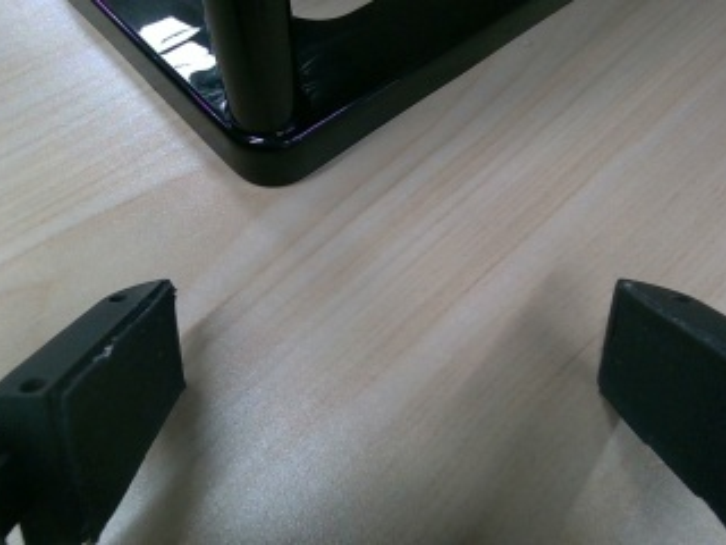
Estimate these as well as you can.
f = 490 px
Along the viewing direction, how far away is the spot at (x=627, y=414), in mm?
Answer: about 85 mm
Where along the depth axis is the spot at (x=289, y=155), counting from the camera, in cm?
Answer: about 11.6 cm
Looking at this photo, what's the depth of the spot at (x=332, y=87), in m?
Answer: about 0.121 m
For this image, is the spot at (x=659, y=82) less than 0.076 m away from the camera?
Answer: no
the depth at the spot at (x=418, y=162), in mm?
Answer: about 128 mm
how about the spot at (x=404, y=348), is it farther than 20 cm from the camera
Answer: no
